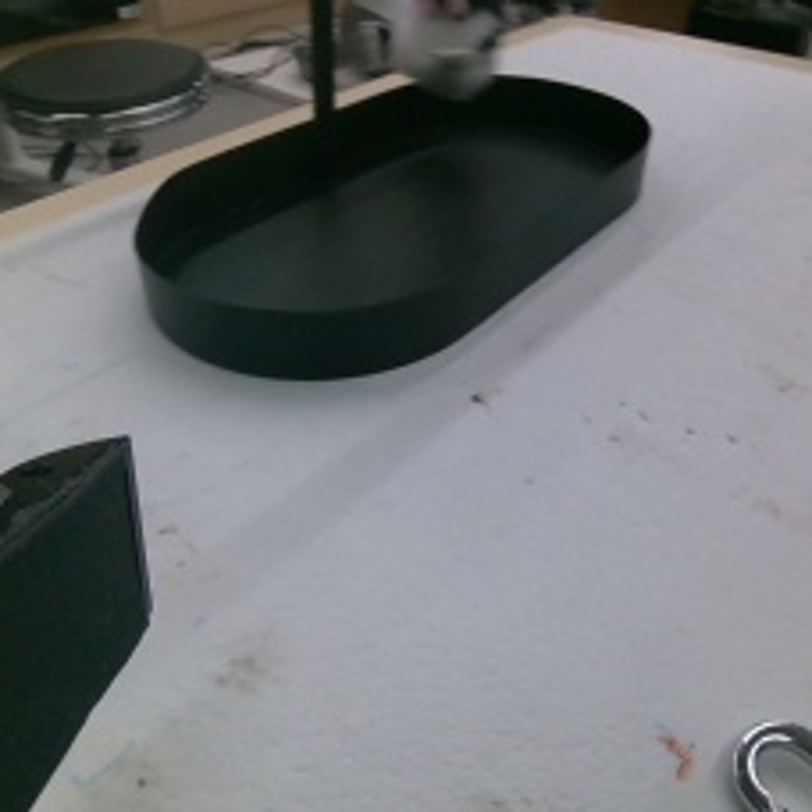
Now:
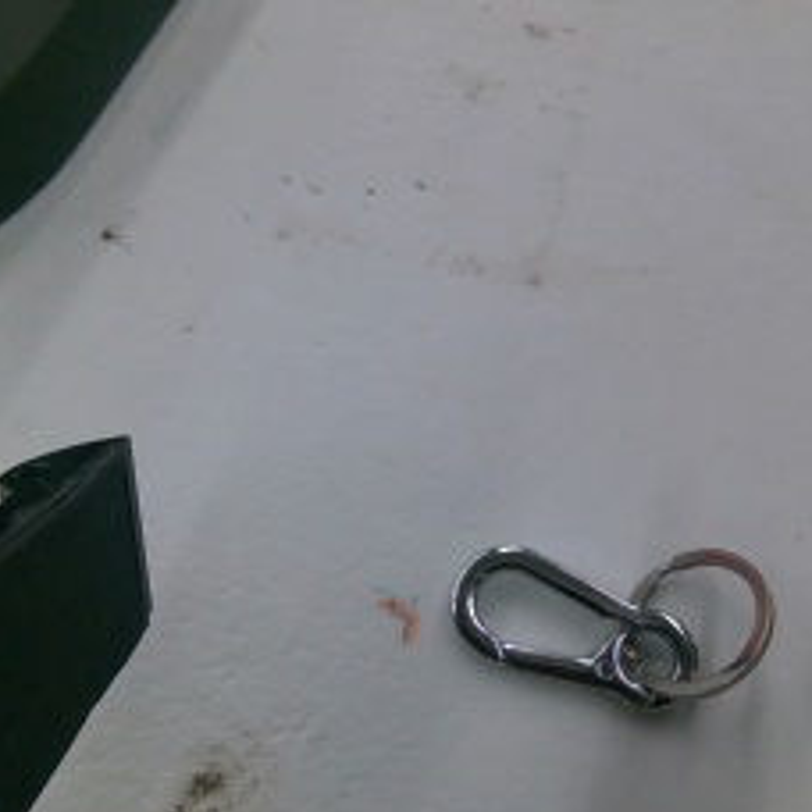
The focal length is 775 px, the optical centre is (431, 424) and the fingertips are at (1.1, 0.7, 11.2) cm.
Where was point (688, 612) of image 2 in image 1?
out of view
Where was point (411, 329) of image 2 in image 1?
[713, 537]
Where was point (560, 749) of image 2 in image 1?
out of view
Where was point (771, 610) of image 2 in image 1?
out of view
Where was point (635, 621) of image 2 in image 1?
out of view
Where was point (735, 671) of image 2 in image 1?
out of view
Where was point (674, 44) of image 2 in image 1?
out of view
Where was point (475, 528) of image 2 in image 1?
[755, 708]
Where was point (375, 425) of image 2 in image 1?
[674, 598]
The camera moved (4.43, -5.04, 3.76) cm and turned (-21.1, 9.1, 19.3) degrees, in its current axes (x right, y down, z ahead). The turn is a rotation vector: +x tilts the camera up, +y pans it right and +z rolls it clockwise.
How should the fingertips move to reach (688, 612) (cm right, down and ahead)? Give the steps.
Match in image 1: out of view, so can't triangulate
Depth by eye ≈ 15.7 cm
Right of the camera = (x - centre x) × depth / focal length = (688 - 431) × 15.7 / 775 = 5.2 cm
Down from the camera = (y - centre y) × depth / focal length = (612 - 424) × 15.7 / 775 = 3.8 cm
Offset = (right, down, depth) - fingertips = (5.2, 3.8, 15.7) - (1.1, 0.7, 11.2) = (4.1, 3.1, 4.5) cm
Between the fingers? no
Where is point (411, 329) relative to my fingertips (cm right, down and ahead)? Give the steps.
Match in image 1: (713, 537)
Lens distortion: small
With the camera's turn undone = (713, 537) rotated by (21.1, -9.1, -19.3) degrees = (561, 175)
Shift in y = 175 - 329 = -154 px
Pixels from centre = 175 - 424 = -249 px
Depth = (focal length × move down - pixels from centre × move ahead) / shift = (775 × (-5.04) - (-249) × 3.76) / (-154) = (-3906 - (-936.24)) / (-154) = -2969.76 / (-154) = 19.3 cm
Right of the camera = (x - centre x) × depth / focal length = (411 - 431) × 19.3 / 775 = -0.5 cm
Down from the camera = (y - centre y) × depth / focal length = (329 - 424) × 19.3 / 775 = -2.4 cm
Offset = (right, down, depth) - fingertips = (-0.5, -2.4, 19.3) - (1.1, 0.7, 11.2) = (-1.6, -3.1, 8.1) cm
Between the fingers? no
